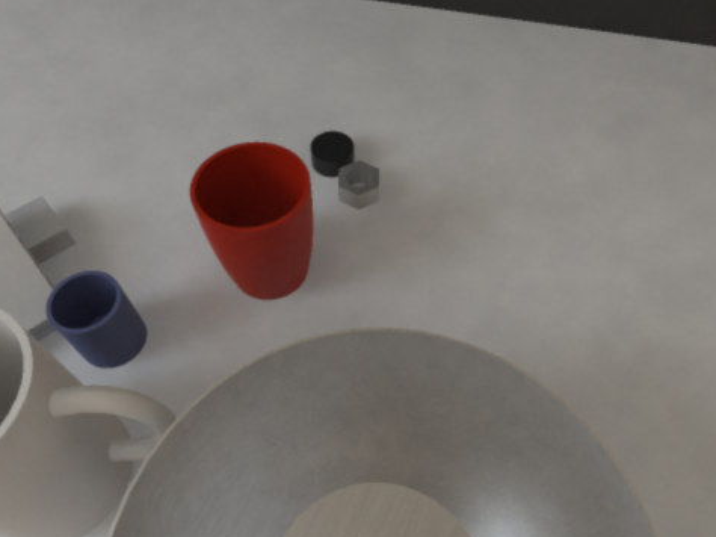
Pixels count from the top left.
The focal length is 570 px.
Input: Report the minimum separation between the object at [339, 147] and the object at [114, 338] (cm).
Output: 14.6 cm
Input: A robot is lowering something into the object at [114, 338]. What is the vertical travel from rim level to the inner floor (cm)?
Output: 3.7 cm
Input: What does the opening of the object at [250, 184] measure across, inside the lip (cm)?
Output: 5.4 cm
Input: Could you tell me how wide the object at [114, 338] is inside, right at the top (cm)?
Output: 3.2 cm
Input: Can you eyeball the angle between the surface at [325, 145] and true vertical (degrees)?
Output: 90 deg
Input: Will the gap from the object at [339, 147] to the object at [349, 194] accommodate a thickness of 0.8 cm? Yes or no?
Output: no
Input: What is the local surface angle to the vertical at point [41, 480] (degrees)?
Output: 0 deg
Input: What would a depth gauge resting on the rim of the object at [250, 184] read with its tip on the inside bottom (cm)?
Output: 6.8 cm
